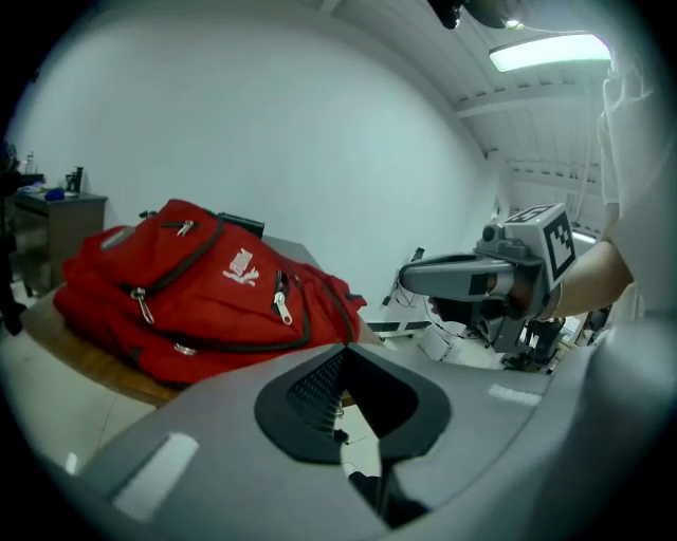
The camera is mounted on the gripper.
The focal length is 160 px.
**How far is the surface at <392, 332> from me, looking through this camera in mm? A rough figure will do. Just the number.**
1730

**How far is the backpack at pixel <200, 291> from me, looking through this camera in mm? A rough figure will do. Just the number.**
147

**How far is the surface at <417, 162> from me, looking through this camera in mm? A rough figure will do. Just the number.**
1150

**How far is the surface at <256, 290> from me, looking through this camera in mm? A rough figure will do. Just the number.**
196

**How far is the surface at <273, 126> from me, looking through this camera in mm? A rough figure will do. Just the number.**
724

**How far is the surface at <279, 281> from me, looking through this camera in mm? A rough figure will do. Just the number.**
239

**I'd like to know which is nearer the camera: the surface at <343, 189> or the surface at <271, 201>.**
surface at <271, 201>

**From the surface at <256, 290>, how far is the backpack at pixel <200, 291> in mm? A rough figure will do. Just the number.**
69

